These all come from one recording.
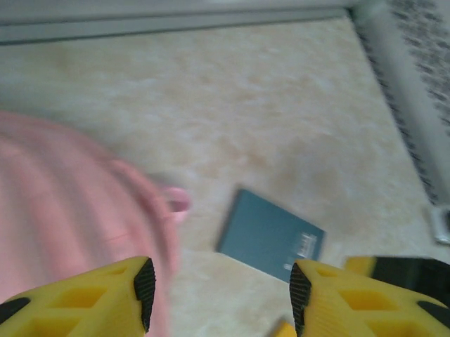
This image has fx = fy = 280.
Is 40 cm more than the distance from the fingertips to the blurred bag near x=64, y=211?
Yes
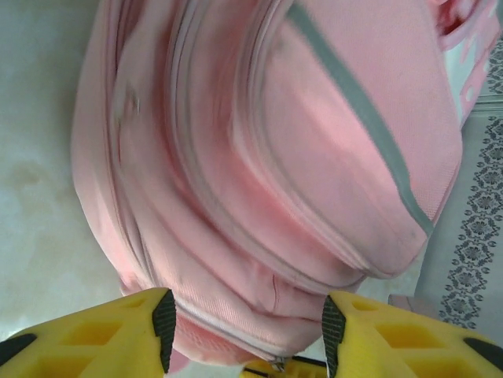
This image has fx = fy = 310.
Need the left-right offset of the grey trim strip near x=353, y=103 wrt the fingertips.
5.4 cm to the right or so.
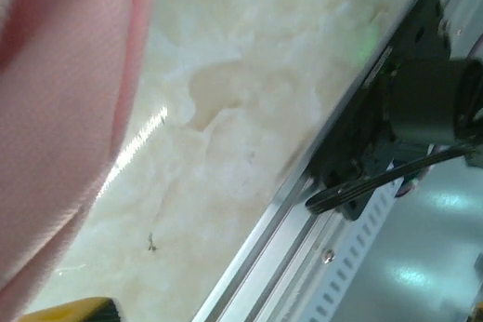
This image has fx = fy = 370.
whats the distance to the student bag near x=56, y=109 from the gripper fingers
Roughly 11.3 cm.
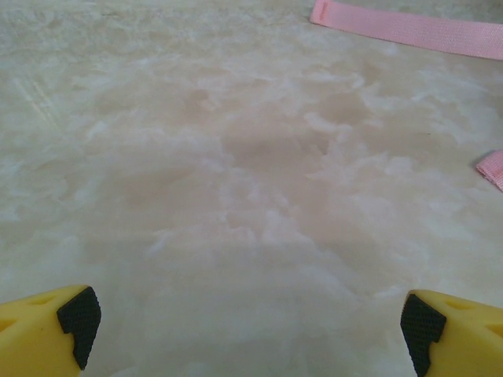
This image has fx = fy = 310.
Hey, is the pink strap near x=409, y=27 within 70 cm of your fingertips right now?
Yes
